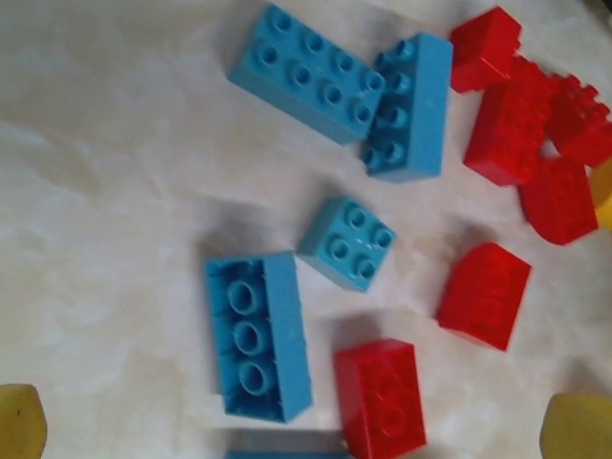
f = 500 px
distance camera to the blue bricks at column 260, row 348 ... 191 mm
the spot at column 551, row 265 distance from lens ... 307 mm
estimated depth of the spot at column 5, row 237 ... 177 mm
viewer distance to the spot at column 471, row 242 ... 278 mm
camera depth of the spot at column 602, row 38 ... 335 mm
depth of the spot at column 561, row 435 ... 90 mm
